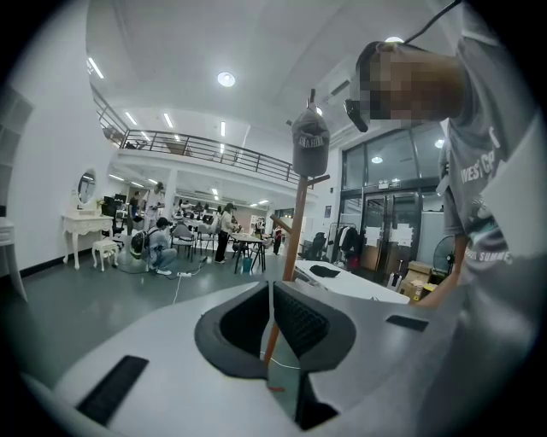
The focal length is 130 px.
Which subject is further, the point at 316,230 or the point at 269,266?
the point at 316,230

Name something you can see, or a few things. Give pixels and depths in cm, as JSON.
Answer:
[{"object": "rack pole", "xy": [297, 226], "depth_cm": 37.6}, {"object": "grey cap", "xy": [310, 141], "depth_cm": 29.8}]

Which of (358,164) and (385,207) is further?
(358,164)

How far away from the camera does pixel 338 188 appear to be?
3885 mm

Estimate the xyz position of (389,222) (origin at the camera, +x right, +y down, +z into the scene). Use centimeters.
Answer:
(284.3, 5.9, 244.7)

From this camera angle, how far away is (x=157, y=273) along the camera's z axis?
164.5 cm

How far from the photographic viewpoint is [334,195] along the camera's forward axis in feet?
12.75

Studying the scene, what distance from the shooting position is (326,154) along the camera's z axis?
346 mm

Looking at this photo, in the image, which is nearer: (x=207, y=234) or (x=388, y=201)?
(x=388, y=201)

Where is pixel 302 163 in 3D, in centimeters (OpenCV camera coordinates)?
(9.3, -16.2, 34.6)

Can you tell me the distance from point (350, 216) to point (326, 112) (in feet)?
11.29

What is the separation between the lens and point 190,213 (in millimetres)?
3758

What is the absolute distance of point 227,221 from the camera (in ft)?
9.36

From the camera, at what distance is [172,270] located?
1.91 m

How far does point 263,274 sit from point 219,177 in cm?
292.4

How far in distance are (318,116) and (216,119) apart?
20.041 ft

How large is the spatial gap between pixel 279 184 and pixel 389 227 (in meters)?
3.32

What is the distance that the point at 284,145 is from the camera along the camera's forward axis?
479.0 cm
